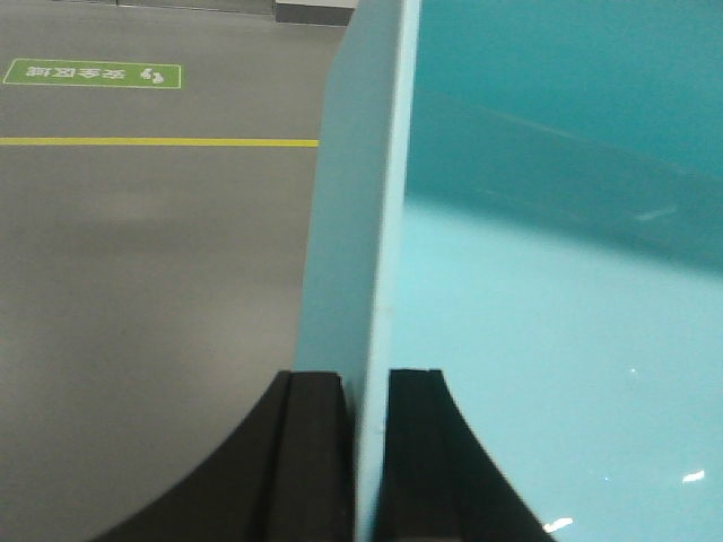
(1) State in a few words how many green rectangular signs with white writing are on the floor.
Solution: One green sign
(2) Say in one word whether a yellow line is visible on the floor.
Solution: Yes
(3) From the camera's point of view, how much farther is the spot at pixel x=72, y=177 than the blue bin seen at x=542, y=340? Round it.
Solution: 66 inches
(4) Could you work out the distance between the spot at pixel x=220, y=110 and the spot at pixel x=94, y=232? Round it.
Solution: 33 inches
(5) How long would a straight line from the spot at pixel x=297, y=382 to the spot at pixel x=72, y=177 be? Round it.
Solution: 81 inches
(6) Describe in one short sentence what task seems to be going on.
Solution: A gripper seems to be grasping the edge of a turquoise container, perhaps to move it.
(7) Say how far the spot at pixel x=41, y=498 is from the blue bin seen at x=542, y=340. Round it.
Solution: 53 inches
